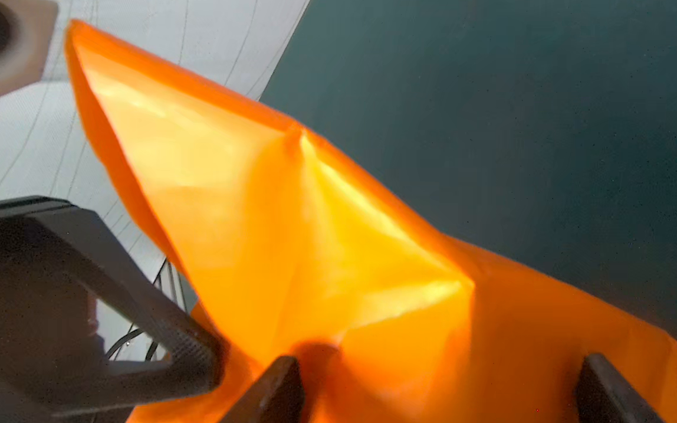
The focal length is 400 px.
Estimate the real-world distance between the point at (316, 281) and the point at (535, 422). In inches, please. 2.1 inches
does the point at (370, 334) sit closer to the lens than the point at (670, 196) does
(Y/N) Y
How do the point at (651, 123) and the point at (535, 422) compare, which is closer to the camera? the point at (535, 422)
